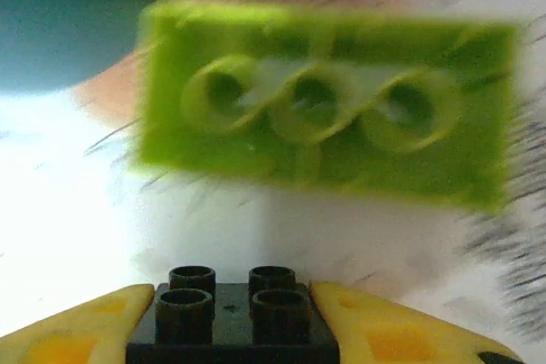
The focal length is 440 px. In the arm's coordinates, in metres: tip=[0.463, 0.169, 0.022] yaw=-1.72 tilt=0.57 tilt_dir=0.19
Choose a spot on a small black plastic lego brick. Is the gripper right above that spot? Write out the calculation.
Small black plastic lego brick: at (256, 348)
Going straight down, the gripper lands at: (230, 307)
Offset right in the image ≈ 0.010 m
Offset up in the image ≈ 0.001 m
Image right, in the arm's axes = (cos(yaw), sin(yaw)) = (cos(-1.72), sin(-1.72)) = (-0.149, -0.989)
Image up, in the arm's axes = (-sin(yaw), cos(yaw)) = (0.989, -0.149)
Move = offset right · image right + offset up · image up = 0.010 · (-0.149, -0.989) + 0.001 · (0.989, -0.149) = (-0.001, -0.010) m
Target = tip + move = (0.463, 0.169) + (-0.001, -0.010) = (0.462, 0.159) m
Length of the move = √((-0.001)² + (-0.010)²) = 0.010 m
Lined up (within 0.02 m)? 0.010 < 0.02, so yes
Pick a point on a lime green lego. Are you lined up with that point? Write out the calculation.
Lime green lego: at (268, 94)
Going straight down, the gripper lands at: (230, 307)
Offset right in the image ≈ 0.011 m
Offset up in the image ≈ 0.042 m
Image right, in the arm's axes = (cos(yaw), sin(yaw)) = (cos(-1.72), sin(-1.72)) = (-0.149, -0.989)
Image up, in the arm's axes = (-sin(yaw), cos(yaw)) = (0.989, -0.149)
Move = offset right · image right + offset up · image up = 0.011 · (-0.149, -0.989) + 0.042 · (0.989, -0.149) = (0.040, -0.017) m
Target = tip + move = (0.463, 0.169) + (0.040, -0.017) = (0.503, 0.152) m
Length of the move = √(0.040² + (-0.017)²) = 0.043 m
Lined up (within 0.02 m)? 0.043 ≥ 0.02, so no
